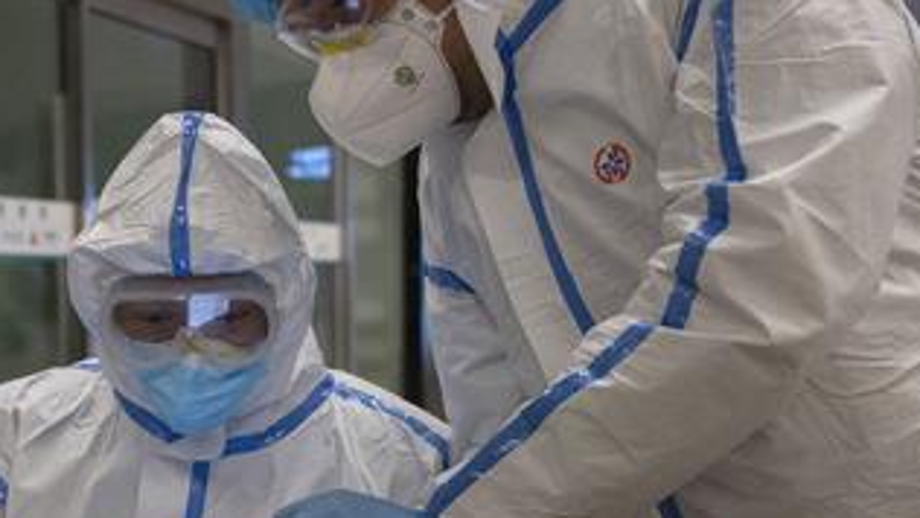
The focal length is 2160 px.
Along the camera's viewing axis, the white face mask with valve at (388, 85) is 5.7 feet out.
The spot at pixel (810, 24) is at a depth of 5.0 feet.
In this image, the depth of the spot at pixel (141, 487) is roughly 6.7 feet.
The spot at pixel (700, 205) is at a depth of 5.0 feet.
